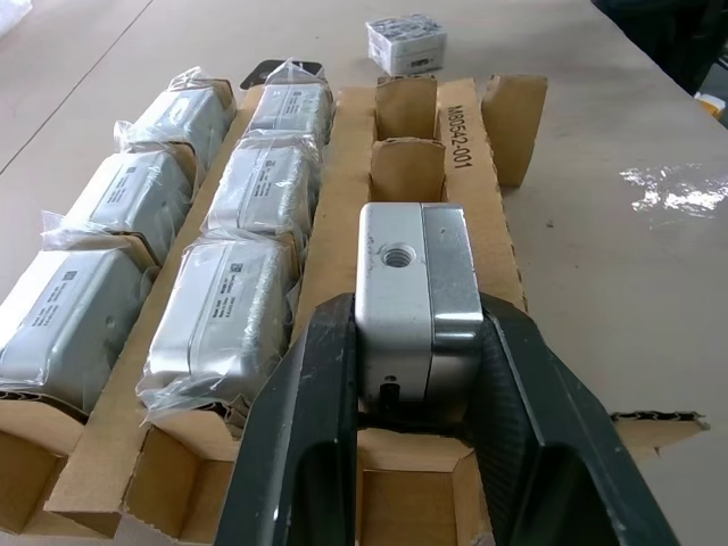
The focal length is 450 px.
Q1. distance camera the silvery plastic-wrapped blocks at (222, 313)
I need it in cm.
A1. 10.6 centimeters

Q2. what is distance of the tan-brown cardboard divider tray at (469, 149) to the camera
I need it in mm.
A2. 163 millimeters

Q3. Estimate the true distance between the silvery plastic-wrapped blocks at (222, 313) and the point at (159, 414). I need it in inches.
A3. 1.0 inches

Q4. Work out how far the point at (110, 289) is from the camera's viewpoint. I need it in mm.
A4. 123 millimeters

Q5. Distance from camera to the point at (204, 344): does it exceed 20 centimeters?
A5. no

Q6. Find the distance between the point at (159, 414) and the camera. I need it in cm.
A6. 9.9 centimeters

